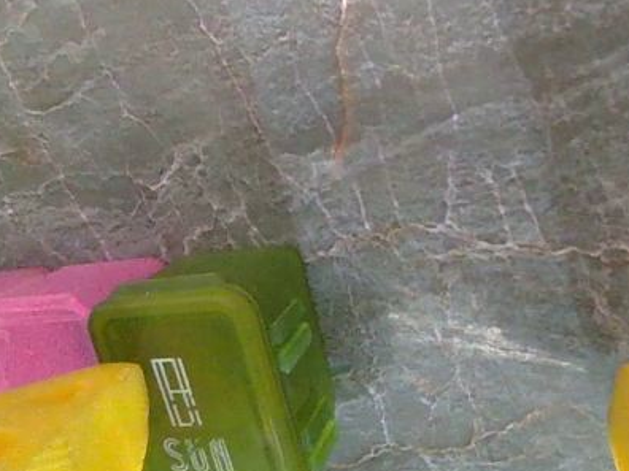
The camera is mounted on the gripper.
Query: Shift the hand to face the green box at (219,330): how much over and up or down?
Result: Left 0.9 inches / up 0.5 inches
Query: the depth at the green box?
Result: Approximately 3.4 inches
